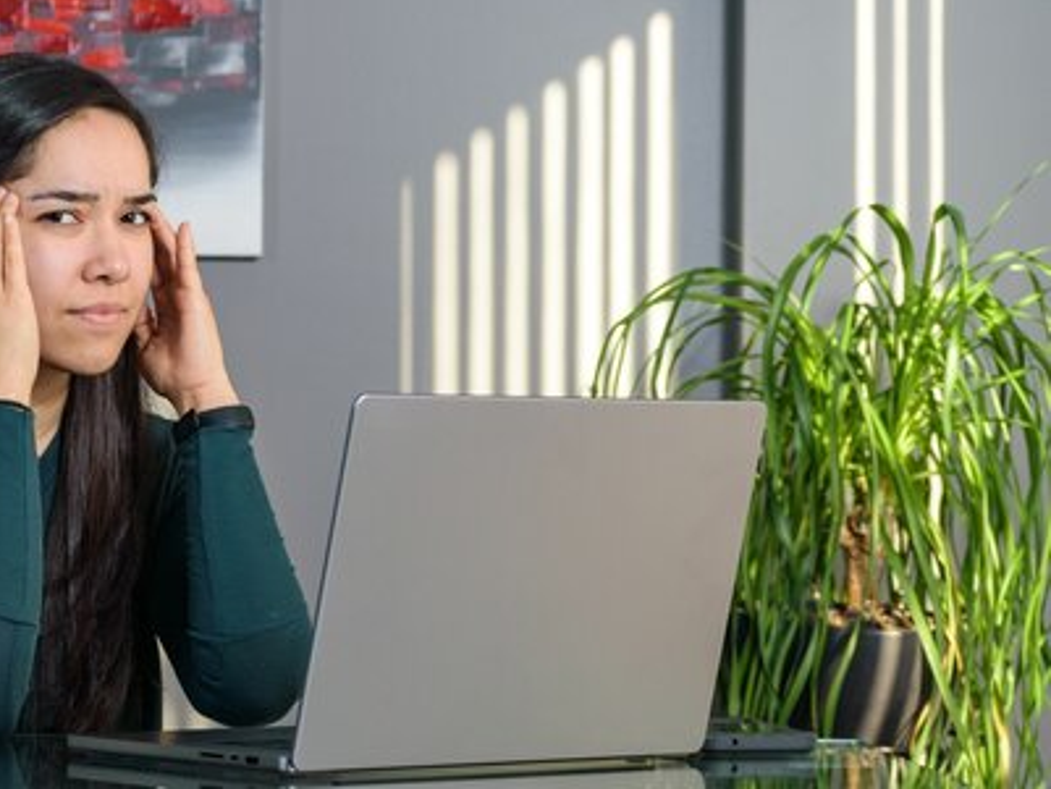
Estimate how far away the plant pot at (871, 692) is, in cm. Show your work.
Endpoints: (901, 626), (858, 741)
Actual span: about 12.7 cm
Span in the image = sqrt((901 - 858)^2 + (741 - 626)^2) = 123 px
Focal length: about 3190 px
Depth = focal length * actual span / span in the image = 3190 * 12.7 / 123 = 329.4 cm
